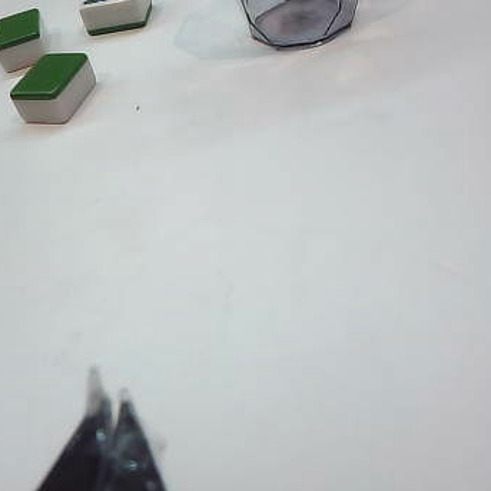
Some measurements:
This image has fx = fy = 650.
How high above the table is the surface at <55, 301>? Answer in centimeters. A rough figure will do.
0 centimeters
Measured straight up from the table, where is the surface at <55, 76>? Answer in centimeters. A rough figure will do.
2 centimeters
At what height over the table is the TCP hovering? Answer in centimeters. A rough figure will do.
11 centimeters
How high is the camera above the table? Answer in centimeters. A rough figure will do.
20 centimeters
